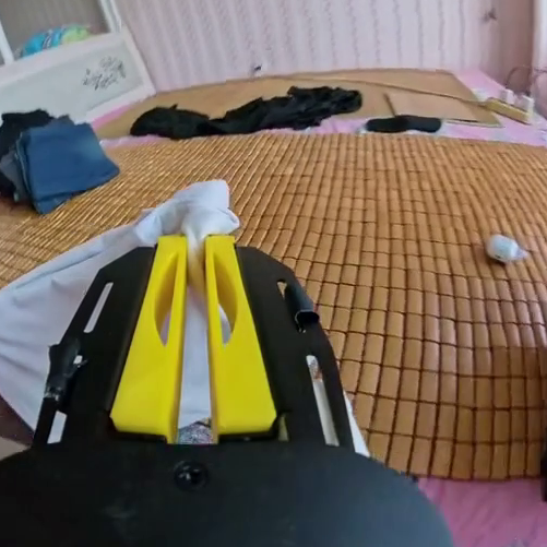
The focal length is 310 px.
* **range to the surface at (264,309):** 8.8 centimetres
* **the surface at (328,209) distance from lens:** 63.6 centimetres
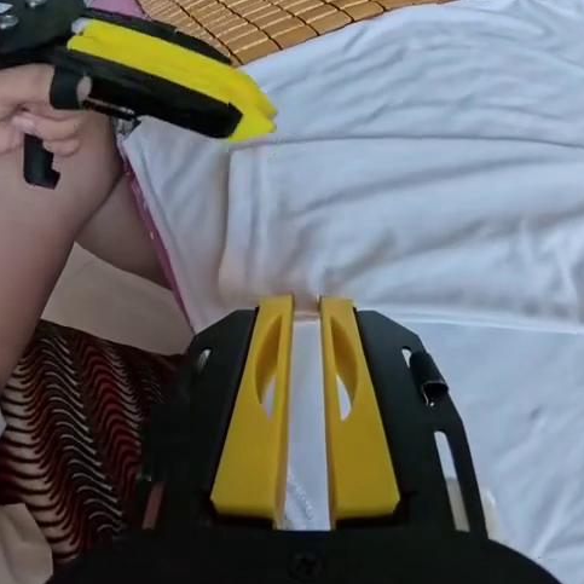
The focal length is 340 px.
* **range to the surface at (406,169):** 21.1 centimetres
* **the surface at (572,56) distance from lens:** 23.0 centimetres
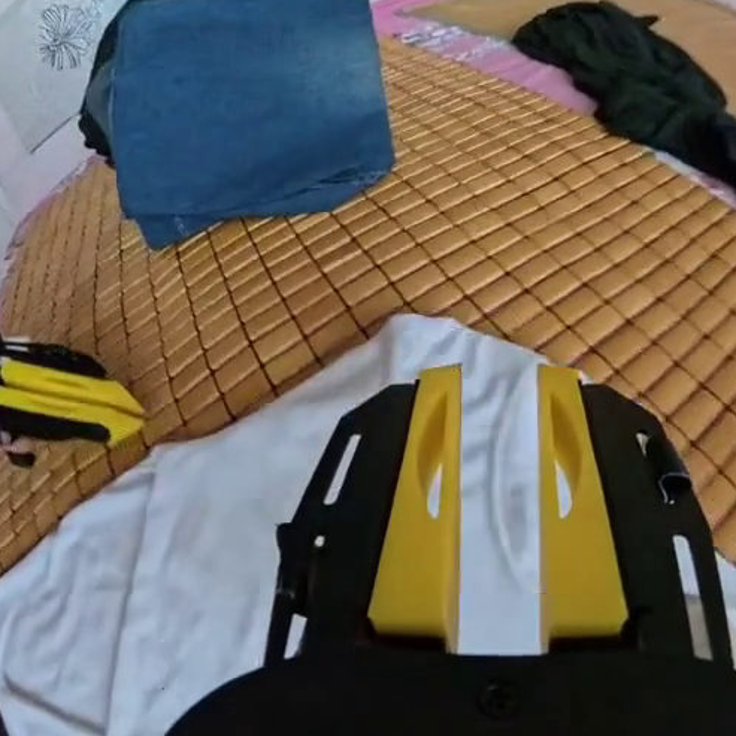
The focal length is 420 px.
* **range to the surface at (182,669):** 23.5 centimetres
* **the surface at (303,263) distance from lens:** 39.1 centimetres
